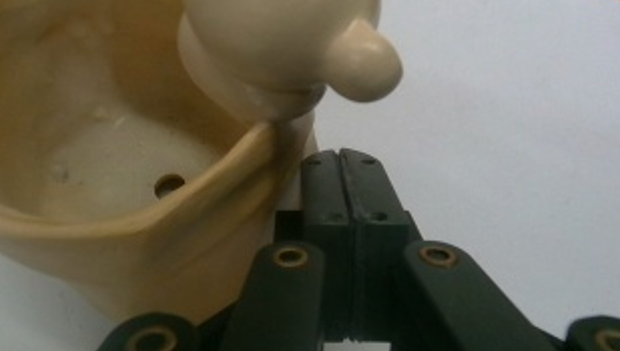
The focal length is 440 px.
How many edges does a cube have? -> Twelve edges
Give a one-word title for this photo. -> Gripper
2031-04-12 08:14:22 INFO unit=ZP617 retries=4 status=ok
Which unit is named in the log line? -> The unit named in the log line is ZP617.
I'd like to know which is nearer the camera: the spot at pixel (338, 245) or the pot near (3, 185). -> The spot at pixel (338, 245)
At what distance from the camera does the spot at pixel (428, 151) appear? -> Approx. 155 mm
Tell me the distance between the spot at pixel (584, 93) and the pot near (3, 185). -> Approx. 198 mm
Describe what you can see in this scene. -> A cream or tan container with a hole inside it fills the left side, with a rounded knob-like figure on its rim. A dark gripper with its jaws closed reaches in from the bottom, and the background is a plain pale surface.
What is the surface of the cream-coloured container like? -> It looks smooth and slightly glossy, like glazed ceramic.
